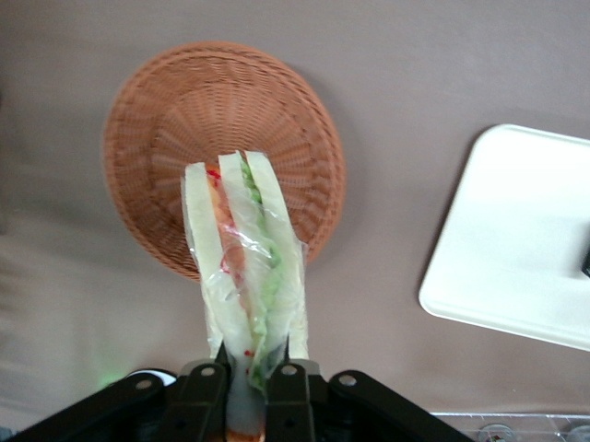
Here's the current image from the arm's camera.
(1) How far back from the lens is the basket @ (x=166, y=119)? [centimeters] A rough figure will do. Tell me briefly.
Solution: The basket @ (x=166, y=119) has a depth from the camera of 45cm.
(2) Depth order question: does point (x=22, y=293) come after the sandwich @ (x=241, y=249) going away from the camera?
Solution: Yes.
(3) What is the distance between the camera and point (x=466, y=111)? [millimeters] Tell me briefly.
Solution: The distance from the camera to point (x=466, y=111) is 411mm.
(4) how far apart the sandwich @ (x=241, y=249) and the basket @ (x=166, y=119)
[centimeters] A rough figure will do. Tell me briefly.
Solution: The segment joining the sandwich @ (x=241, y=249) and the basket @ (x=166, y=119) has a length of 35cm.
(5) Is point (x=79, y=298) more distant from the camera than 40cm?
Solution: Yes.
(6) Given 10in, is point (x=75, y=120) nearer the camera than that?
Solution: No.
